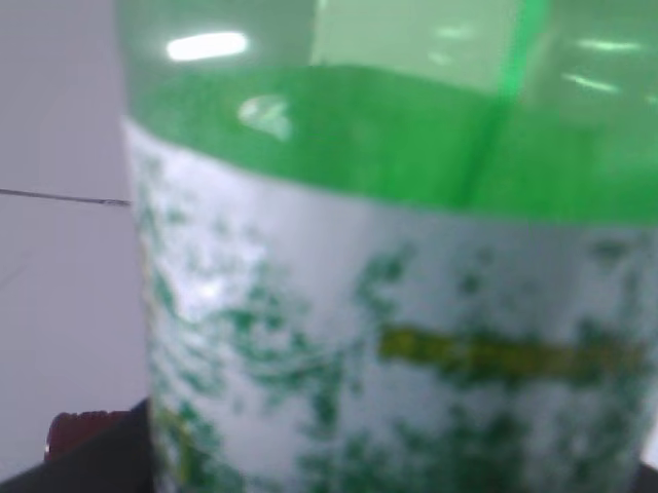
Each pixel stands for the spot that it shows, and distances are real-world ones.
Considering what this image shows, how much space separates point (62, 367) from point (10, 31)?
0.800ft

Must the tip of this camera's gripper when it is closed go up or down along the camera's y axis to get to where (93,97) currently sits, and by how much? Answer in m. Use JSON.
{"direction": "up", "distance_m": 0.128}

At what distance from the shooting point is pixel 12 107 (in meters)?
0.35

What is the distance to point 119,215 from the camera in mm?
376

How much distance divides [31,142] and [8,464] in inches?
9.83

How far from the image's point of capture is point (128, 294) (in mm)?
390

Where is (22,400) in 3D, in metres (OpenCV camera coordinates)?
(-0.236, 0.128, 0.388)

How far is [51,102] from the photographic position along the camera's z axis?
356 millimetres

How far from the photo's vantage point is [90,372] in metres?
0.40

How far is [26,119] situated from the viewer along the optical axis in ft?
1.16

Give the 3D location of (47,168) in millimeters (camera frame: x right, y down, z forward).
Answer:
(-203, -45, 363)

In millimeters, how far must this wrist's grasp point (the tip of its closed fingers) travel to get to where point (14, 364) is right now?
361

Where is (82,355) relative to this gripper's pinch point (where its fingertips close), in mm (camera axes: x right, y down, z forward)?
(-195, 63, 273)

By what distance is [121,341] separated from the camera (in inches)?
15.59

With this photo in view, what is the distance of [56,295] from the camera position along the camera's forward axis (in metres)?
0.38

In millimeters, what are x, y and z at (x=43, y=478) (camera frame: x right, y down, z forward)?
(-36, 31, 63)

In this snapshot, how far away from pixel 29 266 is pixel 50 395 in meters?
0.10

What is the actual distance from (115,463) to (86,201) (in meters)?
0.34

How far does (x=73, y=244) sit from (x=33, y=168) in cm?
6.0

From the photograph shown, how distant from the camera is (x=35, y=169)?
1.185 ft

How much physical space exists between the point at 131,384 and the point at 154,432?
364 mm
